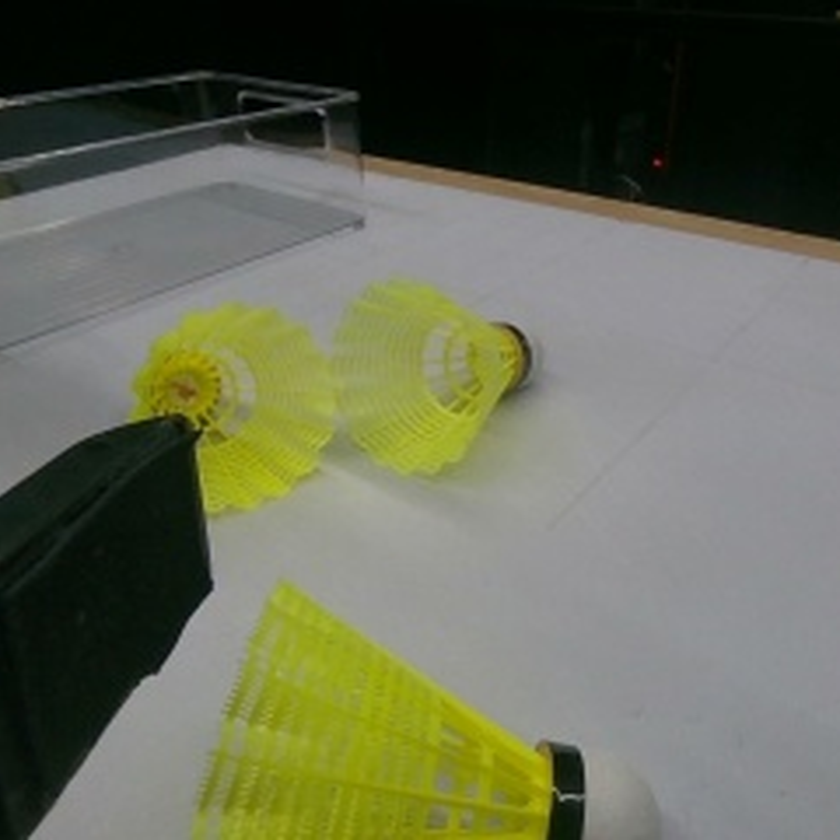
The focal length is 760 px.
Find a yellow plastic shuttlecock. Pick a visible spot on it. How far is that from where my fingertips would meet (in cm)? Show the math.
Where the fingertips would meet: pixel (567, 445), depth: about 11.0 cm
Yellow plastic shuttlecock: pixel (428, 362), depth: about 28.6 cm
Forward = object depth - fingertip depth = 28.6 - 11.0 = 17.6 cm
Right of the fingertips: about -3.8 cm
Down from the fingertips: about -2.6 cm
Total distance = sqrt(forward^2 + right^2 + down^2) = sqrt(17.6^2 + (-3.8)^2 + (-2.6)^2) = 18.2 cm
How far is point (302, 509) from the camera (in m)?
0.243
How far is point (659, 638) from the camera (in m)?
0.200
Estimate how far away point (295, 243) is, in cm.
43.6
